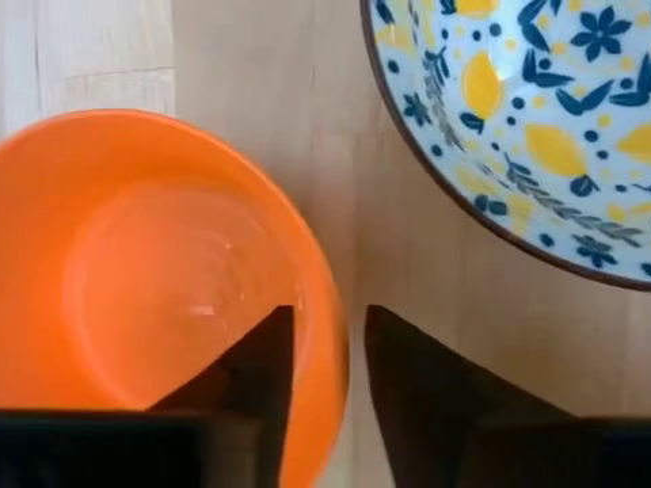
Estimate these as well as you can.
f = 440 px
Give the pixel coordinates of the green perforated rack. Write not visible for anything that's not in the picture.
not visible
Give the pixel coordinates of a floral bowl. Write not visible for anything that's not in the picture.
column 559, row 122
